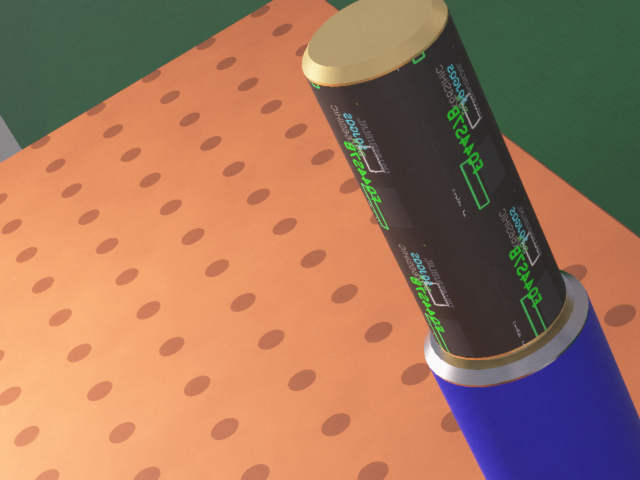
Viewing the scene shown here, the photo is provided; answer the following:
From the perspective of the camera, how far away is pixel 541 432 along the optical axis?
62.5 cm

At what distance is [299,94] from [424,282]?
2.597 feet

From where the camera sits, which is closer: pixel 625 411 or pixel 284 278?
pixel 625 411

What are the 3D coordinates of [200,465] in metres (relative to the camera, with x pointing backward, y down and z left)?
(-1.046, 0.141, 0.075)

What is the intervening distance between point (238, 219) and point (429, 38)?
0.722 meters

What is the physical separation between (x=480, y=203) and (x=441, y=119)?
0.121 feet

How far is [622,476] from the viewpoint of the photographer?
64.8 cm

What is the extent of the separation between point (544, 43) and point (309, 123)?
147.7 centimetres

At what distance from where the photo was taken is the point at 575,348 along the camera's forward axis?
0.615 m

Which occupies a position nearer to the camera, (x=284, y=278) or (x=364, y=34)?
(x=364, y=34)

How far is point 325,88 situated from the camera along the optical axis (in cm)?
55.5

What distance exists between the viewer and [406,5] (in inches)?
22.23

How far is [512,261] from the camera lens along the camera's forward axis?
1.942 feet

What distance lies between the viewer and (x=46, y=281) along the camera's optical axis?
1.305 metres

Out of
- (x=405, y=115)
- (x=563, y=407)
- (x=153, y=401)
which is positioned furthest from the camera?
(x=153, y=401)

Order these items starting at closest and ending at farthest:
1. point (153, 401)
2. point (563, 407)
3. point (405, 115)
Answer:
point (405, 115)
point (563, 407)
point (153, 401)

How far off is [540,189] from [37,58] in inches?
100.79

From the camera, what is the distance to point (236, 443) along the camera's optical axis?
1.049 metres

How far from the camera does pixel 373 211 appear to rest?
0.593 meters

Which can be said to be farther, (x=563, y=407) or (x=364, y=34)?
(x=563, y=407)

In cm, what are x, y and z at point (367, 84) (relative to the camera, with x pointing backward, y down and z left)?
(-54.6, -5.1, -1.5)

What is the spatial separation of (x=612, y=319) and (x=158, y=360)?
1.080 feet

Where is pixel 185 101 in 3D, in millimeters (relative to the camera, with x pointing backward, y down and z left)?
(-1452, -120, 116)
